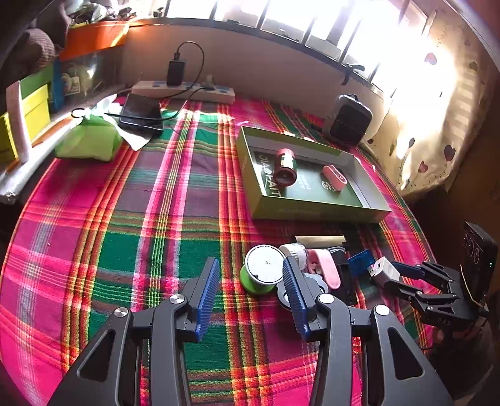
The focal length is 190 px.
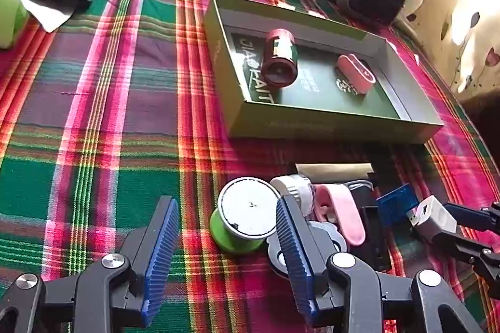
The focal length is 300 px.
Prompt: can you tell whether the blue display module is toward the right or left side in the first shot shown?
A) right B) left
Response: A

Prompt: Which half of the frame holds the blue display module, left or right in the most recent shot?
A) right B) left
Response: A

